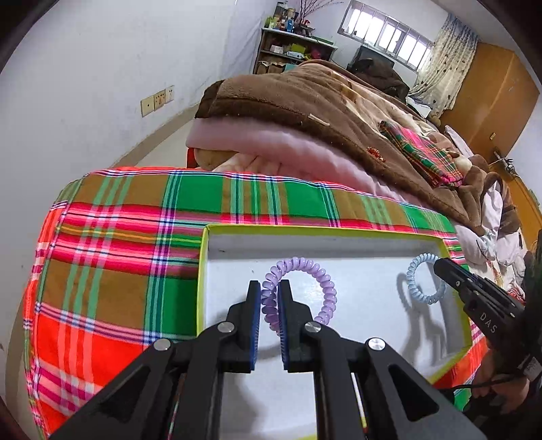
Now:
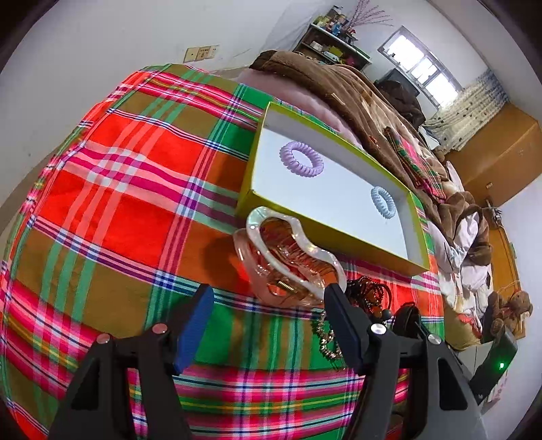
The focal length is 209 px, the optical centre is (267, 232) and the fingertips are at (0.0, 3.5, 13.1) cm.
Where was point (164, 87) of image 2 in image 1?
[76, 237]
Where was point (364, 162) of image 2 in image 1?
[382, 240]
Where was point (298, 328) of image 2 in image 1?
out of view
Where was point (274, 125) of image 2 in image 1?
[231, 247]
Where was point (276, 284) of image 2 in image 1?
out of view
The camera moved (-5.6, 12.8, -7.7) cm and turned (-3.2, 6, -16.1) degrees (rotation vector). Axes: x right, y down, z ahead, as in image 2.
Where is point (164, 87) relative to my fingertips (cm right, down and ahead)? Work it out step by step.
Same point in image 1: (76, 237)
Lens distortion: too large to triangulate
Depth ≈ 19.1 cm
Right of the camera ≈ -13.1 cm
Down from the camera ≈ -18.3 cm
Offset = (right, down, depth) - fingertips = (-13.1, -18.3, 19.1) - (0.0, 3.5, 13.1) = (-13.1, -21.8, 6.0) cm
Between the fingers? no
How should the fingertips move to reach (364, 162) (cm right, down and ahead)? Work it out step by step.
Same point in image 1: (382, 240)
Lens distortion: too large to triangulate
Depth ≈ 27.3 cm
Right of the camera ≈ 14.3 cm
Down from the camera ≈ -10.4 cm
Offset = (right, down, depth) - fingertips = (14.3, -10.4, 27.3) - (0.0, 3.5, 13.1) = (14.3, -13.9, 14.2) cm
Between the fingers? no
